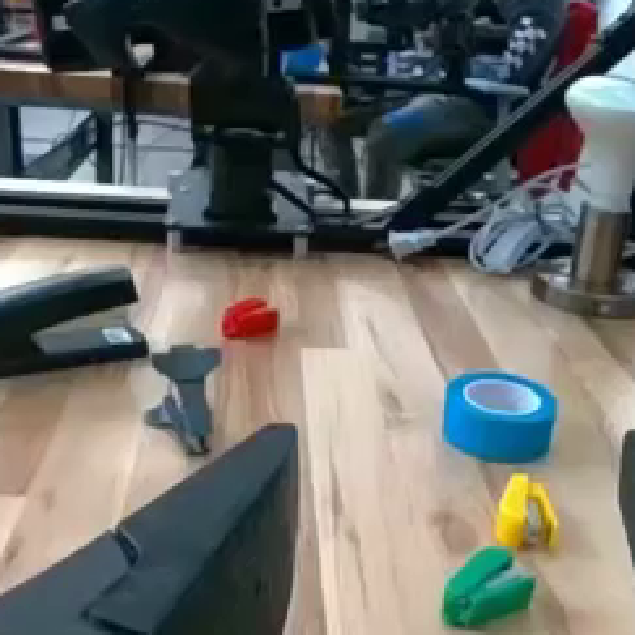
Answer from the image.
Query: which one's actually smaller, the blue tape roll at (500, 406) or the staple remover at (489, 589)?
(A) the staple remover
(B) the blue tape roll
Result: (A) the staple remover
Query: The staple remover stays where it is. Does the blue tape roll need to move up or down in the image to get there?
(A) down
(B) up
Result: (A) down
